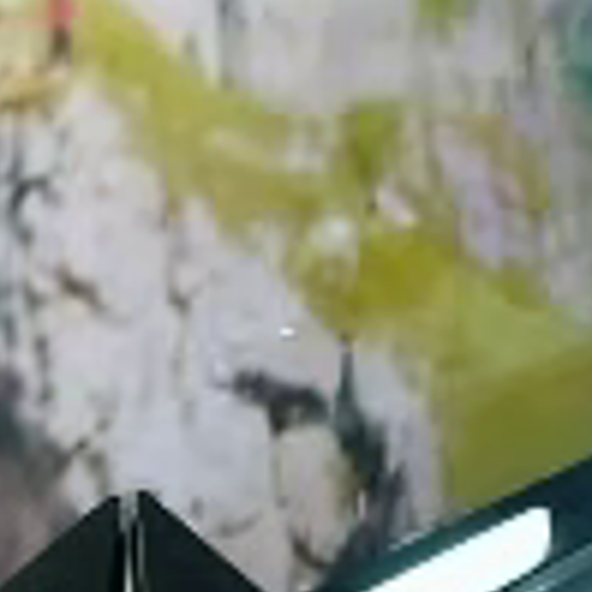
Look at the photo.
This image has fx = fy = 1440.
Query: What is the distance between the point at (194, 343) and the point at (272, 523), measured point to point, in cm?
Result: 7.8 cm
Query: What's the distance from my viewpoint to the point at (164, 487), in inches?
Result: 17.3 in
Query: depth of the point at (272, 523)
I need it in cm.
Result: 47.9 cm
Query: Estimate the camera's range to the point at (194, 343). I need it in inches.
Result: 17.2 in
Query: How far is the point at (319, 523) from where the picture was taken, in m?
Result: 0.499 m
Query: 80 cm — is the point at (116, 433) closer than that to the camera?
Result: yes
